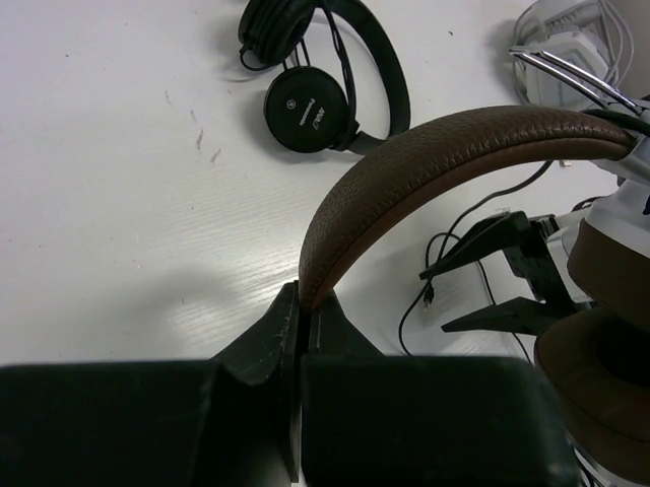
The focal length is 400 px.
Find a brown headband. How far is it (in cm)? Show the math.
Pixel: (463, 146)
Opposite edges: (302, 249), (579, 113)
Apparent size = sqrt((579 - 302)^2 + (249 - 113)^2) = 309 px
True size: about 8.3 cm
Distance from the camera = focal length * true size / apparent size = 400 * 8.3 / 309 = 10.7 cm
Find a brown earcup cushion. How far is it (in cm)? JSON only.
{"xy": [605, 410], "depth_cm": 14.1}
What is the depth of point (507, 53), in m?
0.549
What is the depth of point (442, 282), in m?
0.398
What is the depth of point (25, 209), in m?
0.249
